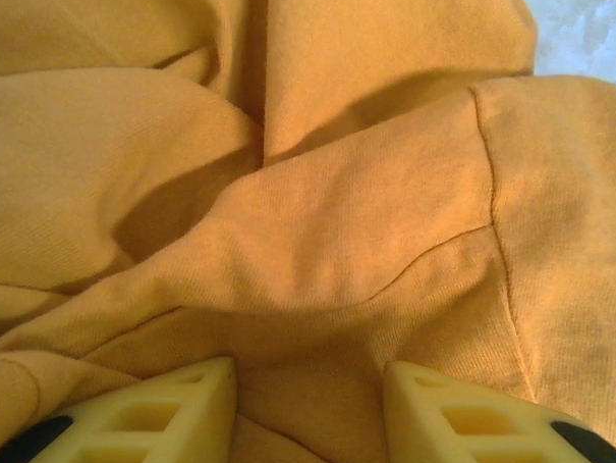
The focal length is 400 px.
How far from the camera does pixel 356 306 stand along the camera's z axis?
0.090 meters

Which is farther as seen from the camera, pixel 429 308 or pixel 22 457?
pixel 429 308

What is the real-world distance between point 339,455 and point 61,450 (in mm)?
57

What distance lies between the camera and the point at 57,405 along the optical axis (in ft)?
0.221

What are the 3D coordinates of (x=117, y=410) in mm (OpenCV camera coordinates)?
(-33, 31, 69)

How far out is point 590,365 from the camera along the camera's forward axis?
8.9cm

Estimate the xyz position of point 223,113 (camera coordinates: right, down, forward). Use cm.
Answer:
(-2.2, -3.0, 10.3)

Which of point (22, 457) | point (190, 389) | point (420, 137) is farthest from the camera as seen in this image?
point (420, 137)

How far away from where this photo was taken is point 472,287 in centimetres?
9.3

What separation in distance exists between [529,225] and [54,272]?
0.108 meters

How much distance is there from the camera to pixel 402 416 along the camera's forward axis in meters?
0.078

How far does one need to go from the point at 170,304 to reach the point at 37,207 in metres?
0.034

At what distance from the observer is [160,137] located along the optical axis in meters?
0.095

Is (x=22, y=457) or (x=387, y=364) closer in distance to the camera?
(x=22, y=457)

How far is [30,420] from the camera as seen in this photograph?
0.063 meters

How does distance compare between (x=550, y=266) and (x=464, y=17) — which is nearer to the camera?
(x=550, y=266)

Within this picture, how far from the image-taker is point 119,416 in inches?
2.72

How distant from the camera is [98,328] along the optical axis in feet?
0.254

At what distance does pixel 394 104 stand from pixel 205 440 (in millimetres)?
95

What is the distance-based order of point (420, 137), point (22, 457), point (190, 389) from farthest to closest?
point (420, 137) > point (190, 389) > point (22, 457)

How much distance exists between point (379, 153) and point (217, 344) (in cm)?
5.8

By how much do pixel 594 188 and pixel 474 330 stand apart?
0.158 ft

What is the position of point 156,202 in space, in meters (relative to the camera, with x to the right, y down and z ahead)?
(-0.038, -0.007, 0.099)
